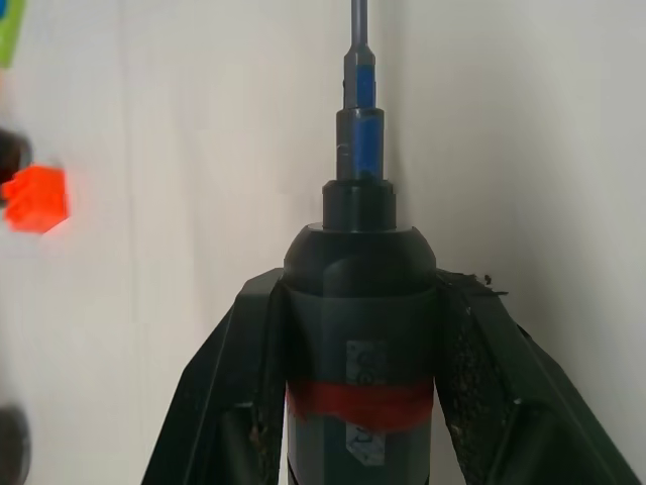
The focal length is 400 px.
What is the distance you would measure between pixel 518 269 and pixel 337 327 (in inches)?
2.36

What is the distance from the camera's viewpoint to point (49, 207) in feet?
0.864

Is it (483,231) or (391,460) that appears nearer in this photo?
(391,460)

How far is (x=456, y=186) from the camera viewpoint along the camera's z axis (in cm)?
11.9

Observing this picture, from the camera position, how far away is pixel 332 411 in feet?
0.258

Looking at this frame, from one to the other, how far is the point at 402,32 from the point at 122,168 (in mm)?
184

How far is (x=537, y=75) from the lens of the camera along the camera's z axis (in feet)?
0.364

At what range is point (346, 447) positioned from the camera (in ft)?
0.257

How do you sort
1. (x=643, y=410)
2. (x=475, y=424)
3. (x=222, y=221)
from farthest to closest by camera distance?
(x=222, y=221) → (x=643, y=410) → (x=475, y=424)

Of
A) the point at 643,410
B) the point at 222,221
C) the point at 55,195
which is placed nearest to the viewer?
the point at 643,410

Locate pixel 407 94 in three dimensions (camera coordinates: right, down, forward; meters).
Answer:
(0.028, -0.049, 0.129)

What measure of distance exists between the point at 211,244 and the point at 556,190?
141 millimetres

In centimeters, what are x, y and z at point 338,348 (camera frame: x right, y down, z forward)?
(0.3, 2.0, 7.7)

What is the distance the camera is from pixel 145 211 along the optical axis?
0.223 meters

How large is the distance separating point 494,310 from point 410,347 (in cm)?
1.7

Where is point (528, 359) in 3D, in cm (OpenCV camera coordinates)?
(3.3, 1.8, 6.3)

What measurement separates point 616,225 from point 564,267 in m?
0.016

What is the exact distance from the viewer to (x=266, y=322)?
7.1 centimetres

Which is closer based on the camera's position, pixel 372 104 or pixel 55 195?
pixel 372 104

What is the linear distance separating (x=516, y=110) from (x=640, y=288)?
0.185ft

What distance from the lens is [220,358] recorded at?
6.6 centimetres

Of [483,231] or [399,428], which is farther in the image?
[483,231]

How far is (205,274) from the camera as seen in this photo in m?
0.188
